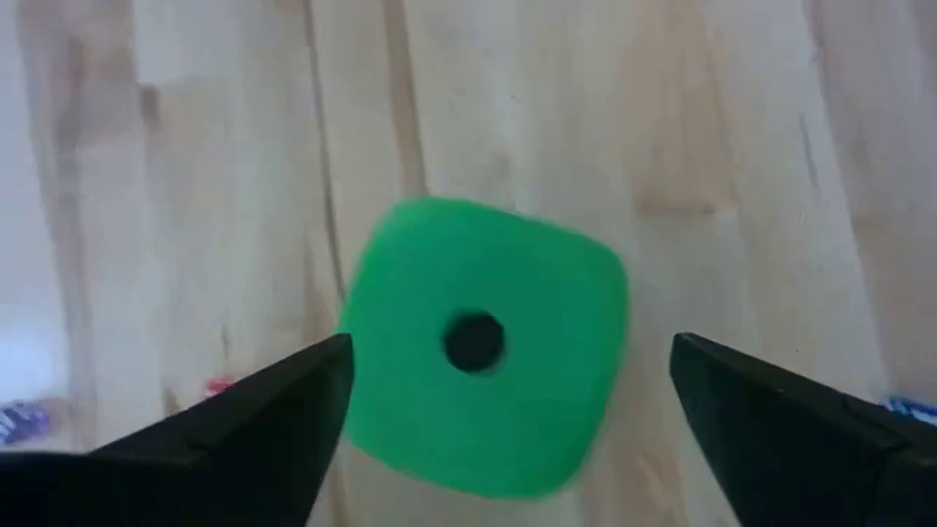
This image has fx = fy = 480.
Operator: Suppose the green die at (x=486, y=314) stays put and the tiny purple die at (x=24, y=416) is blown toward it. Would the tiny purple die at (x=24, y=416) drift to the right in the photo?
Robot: yes
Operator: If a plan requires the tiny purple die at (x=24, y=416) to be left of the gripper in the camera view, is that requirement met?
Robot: yes
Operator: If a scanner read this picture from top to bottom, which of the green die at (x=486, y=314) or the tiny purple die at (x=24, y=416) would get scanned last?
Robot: the tiny purple die
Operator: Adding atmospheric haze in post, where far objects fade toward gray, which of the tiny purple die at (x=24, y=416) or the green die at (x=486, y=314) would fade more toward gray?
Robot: the tiny purple die
